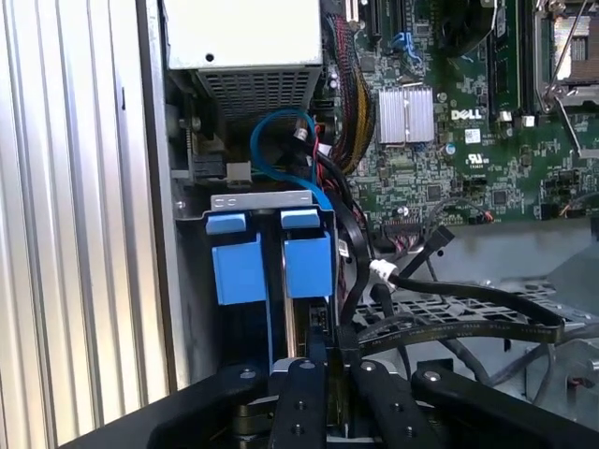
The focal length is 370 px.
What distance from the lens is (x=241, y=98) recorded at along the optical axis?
0.187 meters

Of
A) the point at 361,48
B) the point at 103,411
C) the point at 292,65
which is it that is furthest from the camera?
the point at 103,411

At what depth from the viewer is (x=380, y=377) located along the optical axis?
107 mm

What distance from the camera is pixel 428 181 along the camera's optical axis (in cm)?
30.5

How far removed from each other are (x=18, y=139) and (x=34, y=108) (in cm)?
2.8

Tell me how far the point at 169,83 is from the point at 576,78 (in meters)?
0.330

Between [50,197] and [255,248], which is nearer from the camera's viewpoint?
[255,248]

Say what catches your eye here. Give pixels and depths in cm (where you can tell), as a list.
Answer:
- flat black cable [468,327]
- disk [307,267]: 16.4 cm

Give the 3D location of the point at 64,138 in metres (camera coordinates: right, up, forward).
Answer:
(-0.193, 0.073, 0.299)

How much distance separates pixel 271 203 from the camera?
0.530 feet

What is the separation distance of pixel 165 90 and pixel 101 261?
21.3 cm

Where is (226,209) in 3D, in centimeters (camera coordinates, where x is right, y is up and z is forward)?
(-3.2, 0.8, 16.0)

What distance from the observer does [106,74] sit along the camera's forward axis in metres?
0.301

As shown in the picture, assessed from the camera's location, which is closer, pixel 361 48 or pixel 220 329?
pixel 220 329

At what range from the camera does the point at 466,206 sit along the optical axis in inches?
12.20

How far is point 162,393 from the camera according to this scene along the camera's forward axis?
1.043 ft

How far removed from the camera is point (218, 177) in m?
0.182

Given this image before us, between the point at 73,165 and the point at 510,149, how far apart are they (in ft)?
1.193
